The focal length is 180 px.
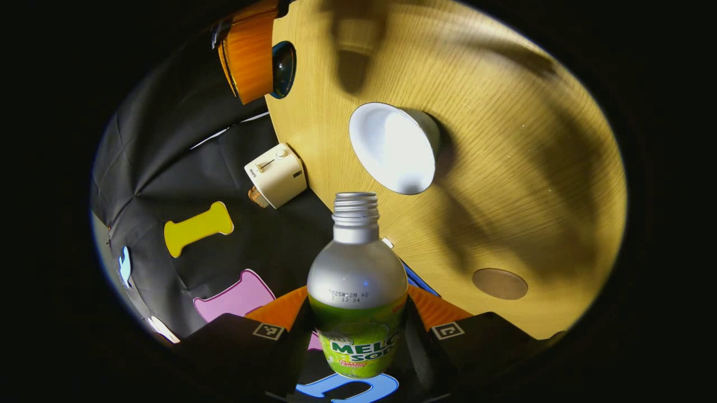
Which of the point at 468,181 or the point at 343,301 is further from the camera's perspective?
the point at 468,181

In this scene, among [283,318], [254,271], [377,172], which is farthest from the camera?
[254,271]

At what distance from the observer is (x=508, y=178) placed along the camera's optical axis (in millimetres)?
102

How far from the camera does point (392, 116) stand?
0.116m

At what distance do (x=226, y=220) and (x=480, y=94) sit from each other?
0.726 m

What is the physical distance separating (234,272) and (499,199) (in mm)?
622

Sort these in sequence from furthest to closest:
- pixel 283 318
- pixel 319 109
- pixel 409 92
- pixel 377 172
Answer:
pixel 319 109 > pixel 377 172 > pixel 409 92 > pixel 283 318

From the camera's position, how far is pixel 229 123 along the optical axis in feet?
2.098

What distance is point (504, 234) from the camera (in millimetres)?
134

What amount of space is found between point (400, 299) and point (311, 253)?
49.3 cm

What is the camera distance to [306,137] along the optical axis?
0.377 meters

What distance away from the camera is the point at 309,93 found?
23.0cm

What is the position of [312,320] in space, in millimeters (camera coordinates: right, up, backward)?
(-31, -89, -93)

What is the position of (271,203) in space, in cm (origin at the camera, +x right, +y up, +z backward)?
(-29.8, 0.3, -56.6)

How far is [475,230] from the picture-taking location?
16.9cm

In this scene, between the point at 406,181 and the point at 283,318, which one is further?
the point at 406,181

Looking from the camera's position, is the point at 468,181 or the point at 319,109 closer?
the point at 468,181

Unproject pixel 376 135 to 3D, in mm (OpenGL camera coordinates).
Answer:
(16, 66, -141)

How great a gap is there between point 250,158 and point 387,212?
0.715 metres

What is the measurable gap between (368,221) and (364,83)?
15.6 centimetres

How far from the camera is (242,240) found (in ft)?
1.597

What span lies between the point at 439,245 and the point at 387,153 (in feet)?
0.620

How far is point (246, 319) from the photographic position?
0.062 meters
